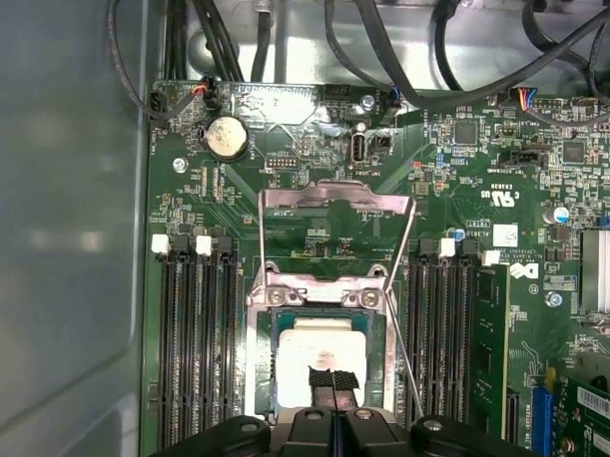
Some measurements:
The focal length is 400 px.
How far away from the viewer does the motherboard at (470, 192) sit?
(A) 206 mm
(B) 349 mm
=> A
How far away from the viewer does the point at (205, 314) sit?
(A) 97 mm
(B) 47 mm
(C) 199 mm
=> C
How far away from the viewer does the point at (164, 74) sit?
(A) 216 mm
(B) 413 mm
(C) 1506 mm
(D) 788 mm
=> A
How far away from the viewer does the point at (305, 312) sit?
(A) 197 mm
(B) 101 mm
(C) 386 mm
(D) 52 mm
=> A
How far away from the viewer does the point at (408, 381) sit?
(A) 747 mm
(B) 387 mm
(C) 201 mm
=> C
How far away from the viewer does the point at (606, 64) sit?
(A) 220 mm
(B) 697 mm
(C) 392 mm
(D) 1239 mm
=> A
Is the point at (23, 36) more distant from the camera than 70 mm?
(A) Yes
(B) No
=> A
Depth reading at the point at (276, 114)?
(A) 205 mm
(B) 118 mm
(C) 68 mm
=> A
